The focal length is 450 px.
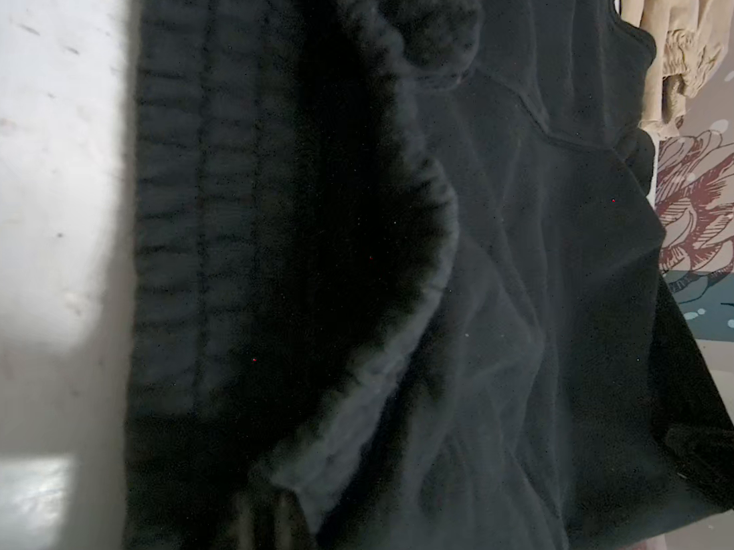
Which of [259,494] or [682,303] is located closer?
[259,494]

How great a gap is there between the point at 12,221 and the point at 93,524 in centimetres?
5.9

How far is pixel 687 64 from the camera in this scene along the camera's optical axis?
1.702 ft

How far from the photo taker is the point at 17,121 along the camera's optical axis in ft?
0.207

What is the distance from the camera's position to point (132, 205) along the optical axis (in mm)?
82

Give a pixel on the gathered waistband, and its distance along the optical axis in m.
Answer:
(175, 175), 0.085 m

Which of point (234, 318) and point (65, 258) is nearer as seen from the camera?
point (65, 258)

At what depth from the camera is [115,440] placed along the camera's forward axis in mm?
85

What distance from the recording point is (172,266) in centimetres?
8.8

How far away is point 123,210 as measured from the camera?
8.0 cm

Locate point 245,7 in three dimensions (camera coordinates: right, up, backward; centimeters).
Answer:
(-2.5, 5.1, -8.6)

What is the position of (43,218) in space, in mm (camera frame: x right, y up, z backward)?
(-57, 9, -68)

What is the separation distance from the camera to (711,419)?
348 mm

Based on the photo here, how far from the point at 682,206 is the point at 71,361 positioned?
844 millimetres

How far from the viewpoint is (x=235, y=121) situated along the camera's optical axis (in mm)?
89

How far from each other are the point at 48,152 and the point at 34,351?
0.111 ft

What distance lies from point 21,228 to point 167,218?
0.027 m

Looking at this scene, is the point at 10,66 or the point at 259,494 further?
the point at 259,494
